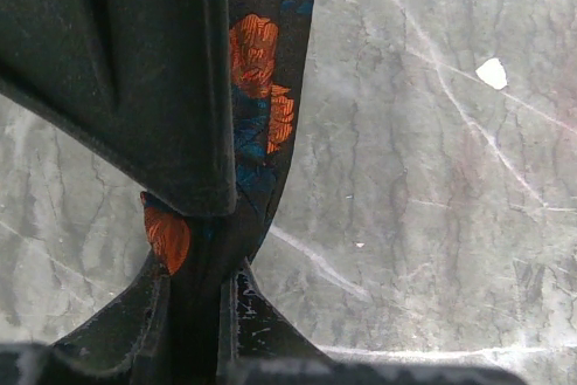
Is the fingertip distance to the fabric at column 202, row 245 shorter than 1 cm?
no
